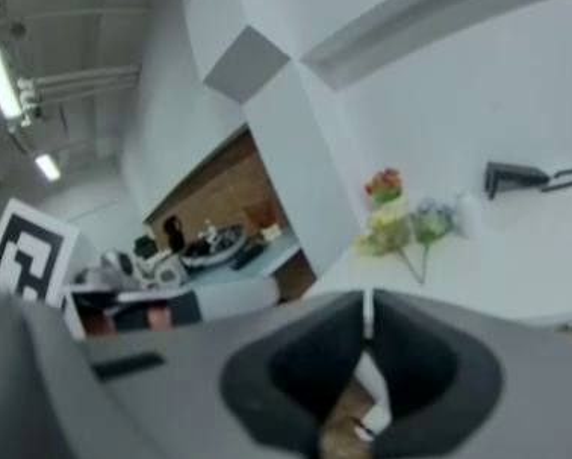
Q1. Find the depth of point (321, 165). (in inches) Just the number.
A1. 34.0

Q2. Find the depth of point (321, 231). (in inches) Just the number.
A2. 41.2

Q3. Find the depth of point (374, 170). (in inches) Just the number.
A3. 35.5

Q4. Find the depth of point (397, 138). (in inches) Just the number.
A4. 29.9

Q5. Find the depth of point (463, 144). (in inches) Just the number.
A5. 23.1

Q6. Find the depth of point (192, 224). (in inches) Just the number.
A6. 117.7

